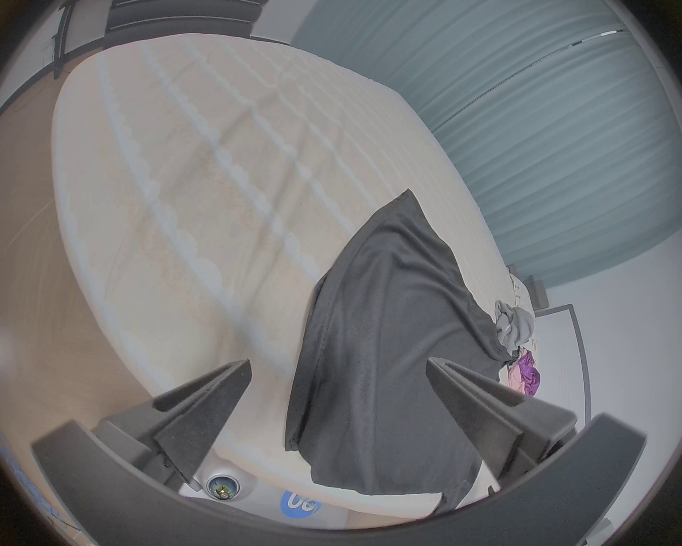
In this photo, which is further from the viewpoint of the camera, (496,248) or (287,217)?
(496,248)

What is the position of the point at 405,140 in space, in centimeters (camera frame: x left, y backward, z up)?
(-19.9, -49.9, 40.5)

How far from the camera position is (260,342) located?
0.14 metres

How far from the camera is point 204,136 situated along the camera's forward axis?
0.14 metres

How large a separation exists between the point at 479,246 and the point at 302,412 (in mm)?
828

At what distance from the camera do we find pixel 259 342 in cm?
13.4

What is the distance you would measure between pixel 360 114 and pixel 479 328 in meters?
0.57

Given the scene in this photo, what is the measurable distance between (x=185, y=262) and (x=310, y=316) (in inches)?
4.30

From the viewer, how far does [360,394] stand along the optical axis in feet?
0.55

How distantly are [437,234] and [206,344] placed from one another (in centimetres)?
43.6

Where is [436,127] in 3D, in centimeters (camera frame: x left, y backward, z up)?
(-71.3, -111.7, 107.9)

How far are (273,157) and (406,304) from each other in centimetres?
24.0

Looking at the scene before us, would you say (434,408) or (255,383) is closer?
(255,383)

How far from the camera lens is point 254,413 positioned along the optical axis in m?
0.12

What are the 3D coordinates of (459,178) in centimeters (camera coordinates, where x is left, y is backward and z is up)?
(-68.4, -92.6, 53.7)

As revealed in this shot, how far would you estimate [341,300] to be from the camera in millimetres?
186

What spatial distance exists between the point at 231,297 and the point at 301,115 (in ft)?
0.92

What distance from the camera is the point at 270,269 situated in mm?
155

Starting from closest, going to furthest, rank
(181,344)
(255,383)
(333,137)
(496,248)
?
1. (181,344)
2. (255,383)
3. (333,137)
4. (496,248)

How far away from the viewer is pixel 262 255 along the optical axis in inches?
6.04

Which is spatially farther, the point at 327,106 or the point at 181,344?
the point at 327,106

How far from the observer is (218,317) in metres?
0.12

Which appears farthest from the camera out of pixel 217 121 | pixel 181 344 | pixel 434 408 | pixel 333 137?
pixel 333 137
